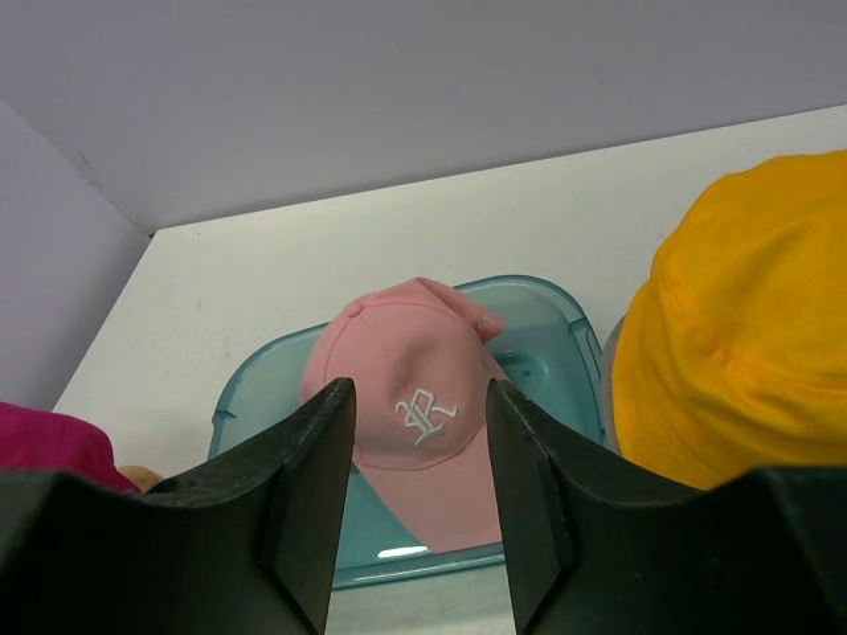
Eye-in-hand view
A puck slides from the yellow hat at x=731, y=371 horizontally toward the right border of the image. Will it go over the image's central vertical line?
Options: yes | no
no
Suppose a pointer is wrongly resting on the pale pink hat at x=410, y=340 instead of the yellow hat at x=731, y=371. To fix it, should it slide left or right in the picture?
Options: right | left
right
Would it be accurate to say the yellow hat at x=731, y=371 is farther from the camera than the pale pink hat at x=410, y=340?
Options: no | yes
no
